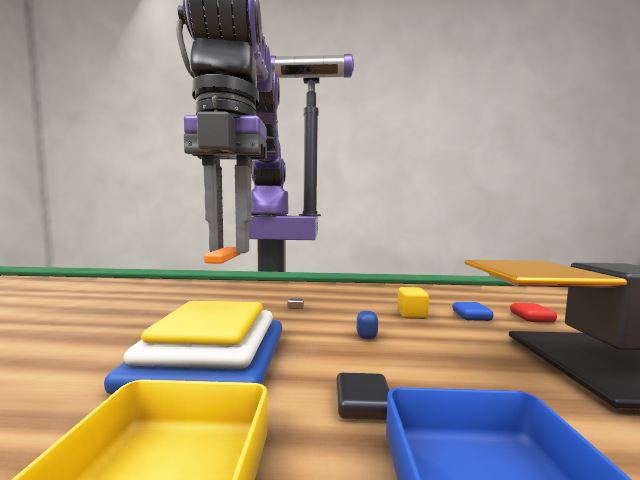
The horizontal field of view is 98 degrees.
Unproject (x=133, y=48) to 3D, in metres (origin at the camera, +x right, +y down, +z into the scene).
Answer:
(-1.555, -1.597, 2.305)

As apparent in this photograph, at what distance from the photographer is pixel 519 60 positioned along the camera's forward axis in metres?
2.238

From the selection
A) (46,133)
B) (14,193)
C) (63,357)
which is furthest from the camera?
(46,133)

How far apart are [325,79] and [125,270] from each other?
7.274ft

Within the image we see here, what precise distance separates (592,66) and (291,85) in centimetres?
243.8

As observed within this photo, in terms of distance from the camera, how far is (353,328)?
370 mm

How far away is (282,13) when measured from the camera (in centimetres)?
224.8

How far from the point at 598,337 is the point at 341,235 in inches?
84.90

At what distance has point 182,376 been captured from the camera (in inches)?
8.90

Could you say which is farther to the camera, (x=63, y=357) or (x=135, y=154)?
(x=135, y=154)

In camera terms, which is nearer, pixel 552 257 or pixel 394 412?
pixel 394 412

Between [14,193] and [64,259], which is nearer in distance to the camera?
[14,193]

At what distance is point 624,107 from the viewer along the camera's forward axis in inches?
88.71

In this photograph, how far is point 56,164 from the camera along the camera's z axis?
95.18 inches

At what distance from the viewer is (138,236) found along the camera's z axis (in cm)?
246.3

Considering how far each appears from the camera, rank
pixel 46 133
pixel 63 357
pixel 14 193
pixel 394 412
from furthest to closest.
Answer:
pixel 46 133, pixel 14 193, pixel 63 357, pixel 394 412

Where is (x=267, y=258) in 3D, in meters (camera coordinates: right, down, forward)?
(-0.192, 0.068, 1.009)

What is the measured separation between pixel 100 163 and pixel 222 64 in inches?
111.89

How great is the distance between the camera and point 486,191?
92.41 inches

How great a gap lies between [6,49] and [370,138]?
2931mm

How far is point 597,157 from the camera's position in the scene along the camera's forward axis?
7.536 feet

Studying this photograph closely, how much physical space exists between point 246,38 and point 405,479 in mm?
380

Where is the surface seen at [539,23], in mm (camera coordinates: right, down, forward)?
(1752, -1728, 2207)
